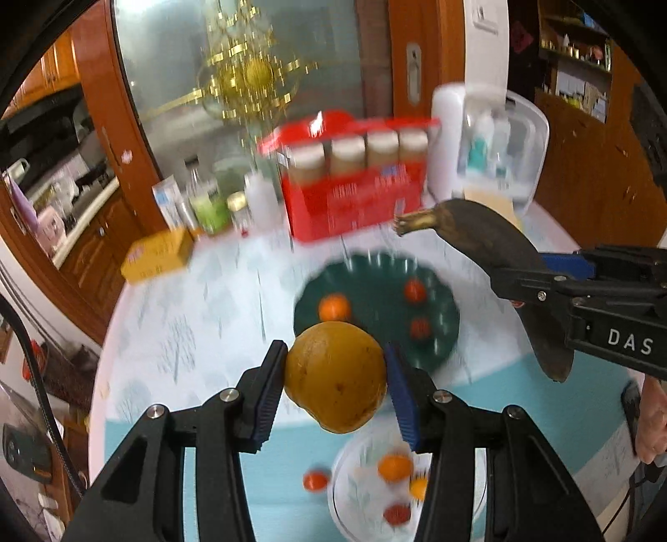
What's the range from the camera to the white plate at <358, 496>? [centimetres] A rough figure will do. 22cm or so.
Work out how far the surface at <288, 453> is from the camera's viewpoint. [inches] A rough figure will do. Approximately 10in.
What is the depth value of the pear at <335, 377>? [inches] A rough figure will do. 4in, roughly.
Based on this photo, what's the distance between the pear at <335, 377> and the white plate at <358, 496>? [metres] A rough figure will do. Just about 0.25m.
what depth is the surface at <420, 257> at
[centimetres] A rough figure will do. Its depth is about 45cm.
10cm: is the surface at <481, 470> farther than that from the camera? yes
